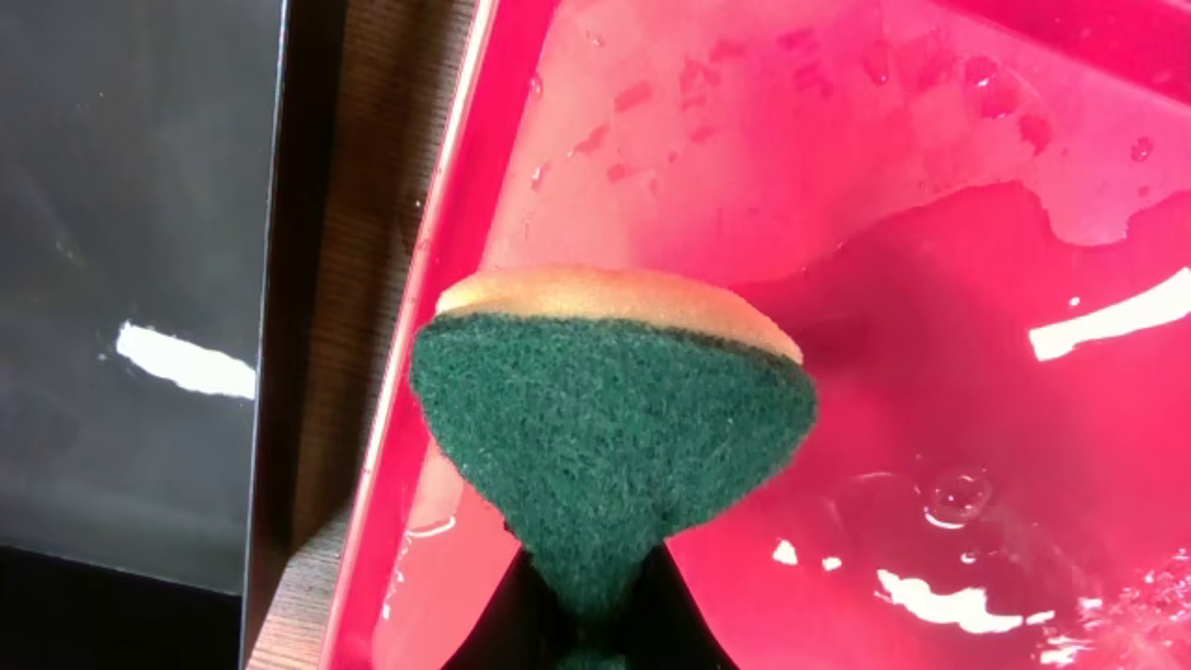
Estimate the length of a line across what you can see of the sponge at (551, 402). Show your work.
Physical size ≈ 4.3 cm
Endpoints: (442, 314), (700, 522)
Apparent size = √((700 - 442)² + (522 - 314)²) = 331 px
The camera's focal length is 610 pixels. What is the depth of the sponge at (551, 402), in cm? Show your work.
Distance from the camera = focal length · physical size / apparent size = 610 · 4.3 / 331 = 7.9 cm
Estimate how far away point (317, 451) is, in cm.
18.0
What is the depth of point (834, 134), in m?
0.143
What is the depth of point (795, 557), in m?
0.191
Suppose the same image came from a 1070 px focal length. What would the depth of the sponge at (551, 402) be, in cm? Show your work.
Distance from the camera = focal length · physical size / apparent size = 1070 · 4.3 / 331 = 13.9 cm
